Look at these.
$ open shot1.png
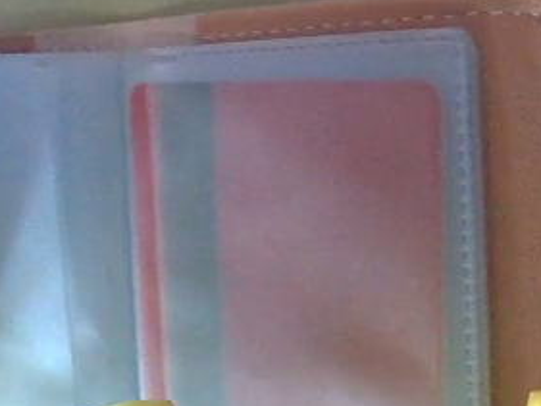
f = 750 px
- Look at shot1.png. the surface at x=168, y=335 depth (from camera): 0.124 m
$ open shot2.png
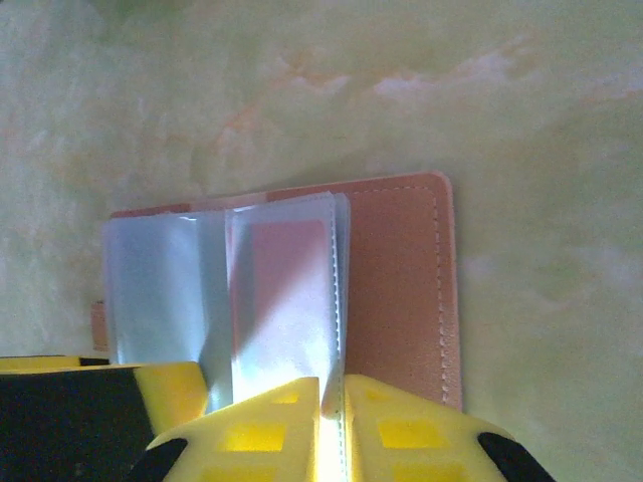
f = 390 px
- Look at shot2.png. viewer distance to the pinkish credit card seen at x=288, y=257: 0.122 m
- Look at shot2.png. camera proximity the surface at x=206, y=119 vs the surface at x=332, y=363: The surface at x=332, y=363
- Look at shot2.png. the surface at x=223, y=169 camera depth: 0.147 m
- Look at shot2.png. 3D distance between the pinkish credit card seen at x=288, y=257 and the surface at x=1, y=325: 0.283 m
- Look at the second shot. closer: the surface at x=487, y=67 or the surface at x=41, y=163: The surface at x=487, y=67
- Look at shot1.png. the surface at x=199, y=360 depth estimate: 0.121 m
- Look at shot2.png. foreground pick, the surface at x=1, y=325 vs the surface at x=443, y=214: The surface at x=443, y=214
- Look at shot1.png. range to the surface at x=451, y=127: 0.093 m
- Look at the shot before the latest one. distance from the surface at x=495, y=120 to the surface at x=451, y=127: 0.006 m
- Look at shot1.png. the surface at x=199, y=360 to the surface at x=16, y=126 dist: 0.055 m
